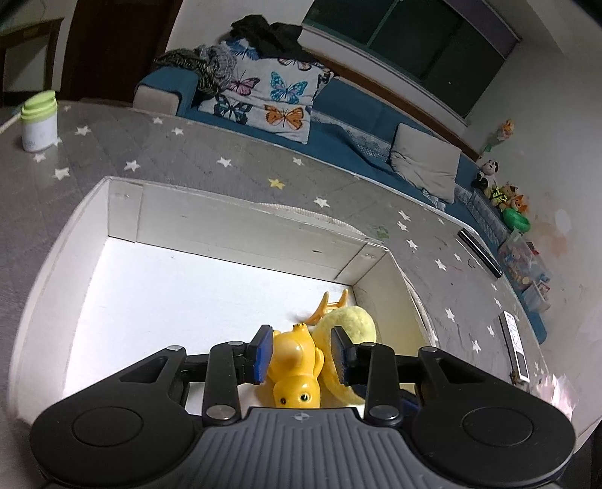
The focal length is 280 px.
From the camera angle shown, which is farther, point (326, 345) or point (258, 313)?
point (258, 313)

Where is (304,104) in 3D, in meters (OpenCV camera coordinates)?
(0.008, -0.903, 1.398)

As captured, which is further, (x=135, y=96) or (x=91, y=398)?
(x=135, y=96)

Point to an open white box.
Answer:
[233, 230]

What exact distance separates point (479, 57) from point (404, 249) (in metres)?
3.048

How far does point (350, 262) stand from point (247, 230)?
11.6 cm

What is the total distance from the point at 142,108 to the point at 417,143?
1.767 m

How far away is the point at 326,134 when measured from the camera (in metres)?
1.681

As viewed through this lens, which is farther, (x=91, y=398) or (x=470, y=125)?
(x=470, y=125)

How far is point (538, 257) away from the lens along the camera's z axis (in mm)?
1548

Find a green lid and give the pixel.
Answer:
(40, 103)

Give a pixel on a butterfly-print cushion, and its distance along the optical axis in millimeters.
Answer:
[271,98], 1307 millimeters

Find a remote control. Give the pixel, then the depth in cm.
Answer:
[516, 348], 39.9 cm

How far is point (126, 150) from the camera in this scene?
1.031 ft

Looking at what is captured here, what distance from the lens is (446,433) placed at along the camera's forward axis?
4.9cm

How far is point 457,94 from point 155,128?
3.048 meters

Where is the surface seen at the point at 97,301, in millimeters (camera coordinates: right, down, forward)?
(-166, 30, 180)

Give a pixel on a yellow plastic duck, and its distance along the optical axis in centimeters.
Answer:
(295,371), 18.6 centimeters

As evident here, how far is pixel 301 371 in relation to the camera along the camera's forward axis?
7.38 inches

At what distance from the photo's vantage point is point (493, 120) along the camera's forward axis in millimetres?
2057

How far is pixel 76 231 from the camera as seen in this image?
0.461 ft

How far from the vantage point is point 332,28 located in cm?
175.6

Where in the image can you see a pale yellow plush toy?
(348,324)
